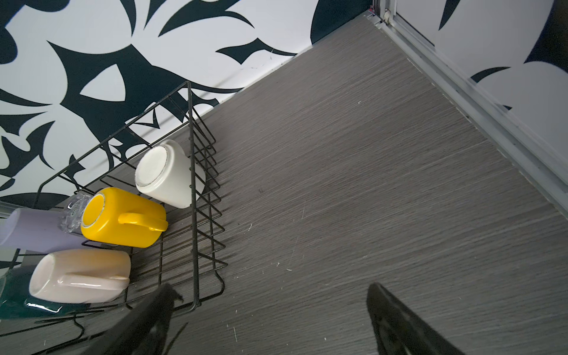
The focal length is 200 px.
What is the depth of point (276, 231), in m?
0.303
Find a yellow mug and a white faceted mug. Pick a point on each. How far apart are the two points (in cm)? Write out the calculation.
Yellow mug: pixel (123, 218), depth ≈ 29.7 cm
White faceted mug: pixel (162, 176), depth ≈ 30.0 cm
Offset across the image ≈ 8.2 cm
Depth offset = 30.0 − 29.7 = 0.3 cm
Straight-line distance = √(offset across the image² + depth offset²) = √(8.2² + 0.3²) = 8.2 cm
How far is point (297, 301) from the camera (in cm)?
25.5
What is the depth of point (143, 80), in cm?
45.1
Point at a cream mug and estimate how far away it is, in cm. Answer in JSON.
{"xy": [75, 275], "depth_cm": 29.0}
